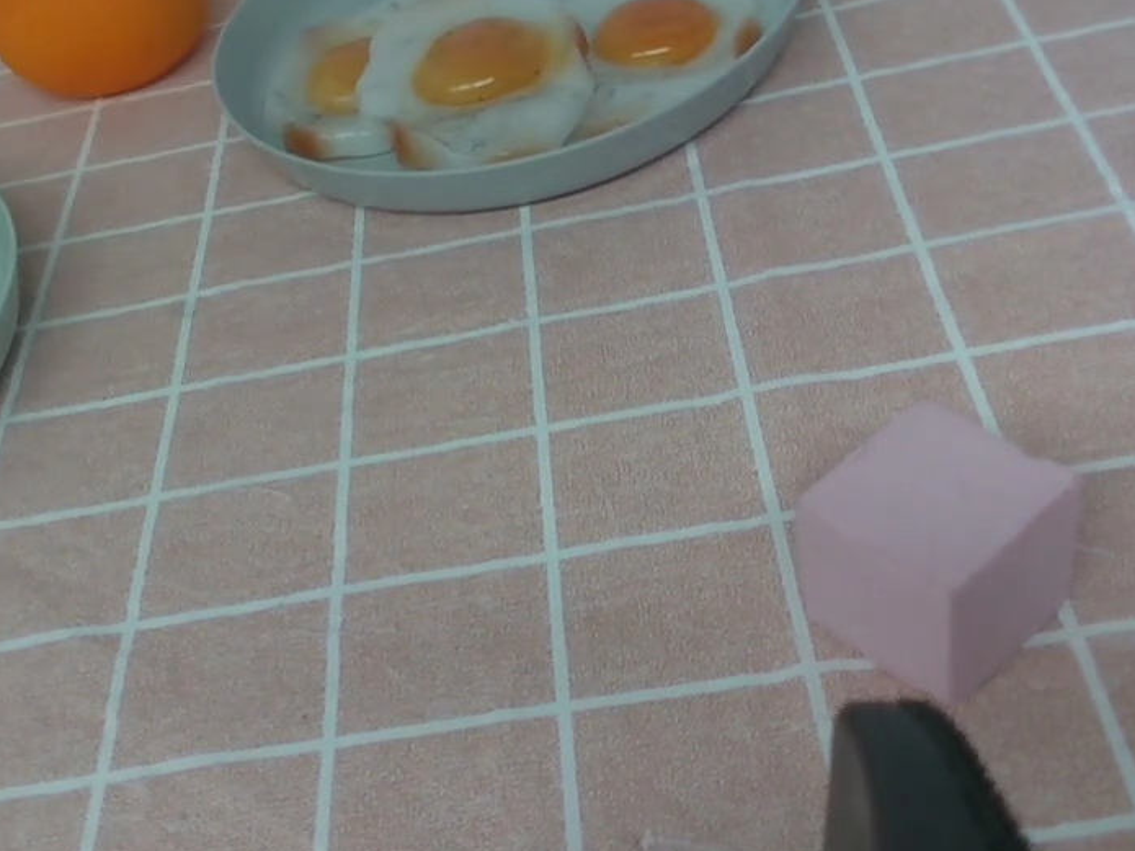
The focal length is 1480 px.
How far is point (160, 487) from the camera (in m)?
0.370
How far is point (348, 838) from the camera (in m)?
0.285
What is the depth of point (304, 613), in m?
0.329
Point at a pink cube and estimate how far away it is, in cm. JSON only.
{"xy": [939, 541], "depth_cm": 25.7}
